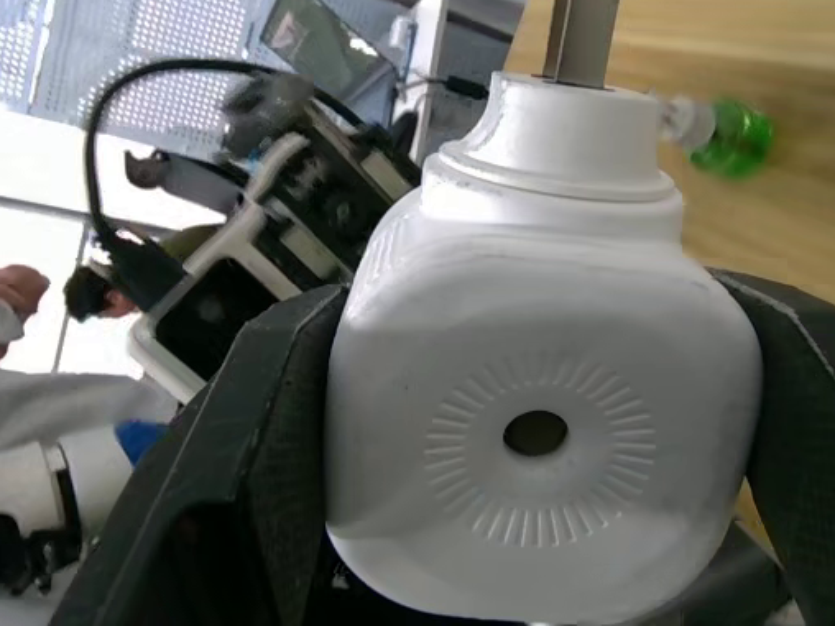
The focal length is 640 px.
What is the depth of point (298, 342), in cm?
7.8
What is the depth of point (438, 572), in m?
0.09
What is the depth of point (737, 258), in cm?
39.4
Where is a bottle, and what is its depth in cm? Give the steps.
Pixel: (543, 400)
Edge pixels: (341, 324), (759, 386)
Size in the image = √((759 − 341)² + (386 − 324)²) = 423 px
Actual size ≈ 5.3 cm
Distance from the camera = focal length × actual size ÷ size in the image = 640 × 5.3 ÷ 423 = 8.0 cm
